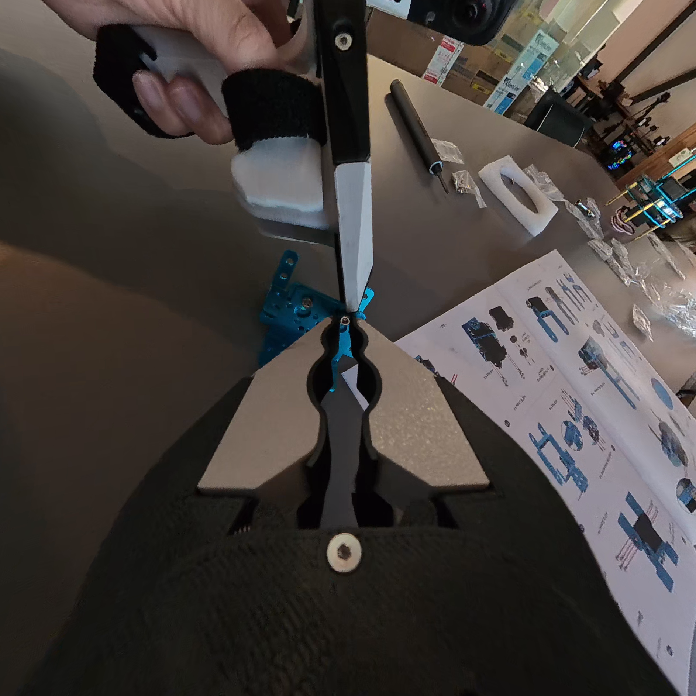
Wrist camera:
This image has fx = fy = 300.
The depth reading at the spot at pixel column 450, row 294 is 259 millimeters.
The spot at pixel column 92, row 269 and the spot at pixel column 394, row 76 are 491 millimeters apart.
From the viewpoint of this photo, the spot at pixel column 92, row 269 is 140 millimeters away.
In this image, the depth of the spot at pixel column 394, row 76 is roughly 424 millimeters.
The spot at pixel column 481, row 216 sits 355 millimeters from the camera.
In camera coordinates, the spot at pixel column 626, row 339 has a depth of 394 millimeters.
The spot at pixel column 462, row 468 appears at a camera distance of 68 millimeters.
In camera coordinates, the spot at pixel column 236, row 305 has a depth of 165 millimeters.
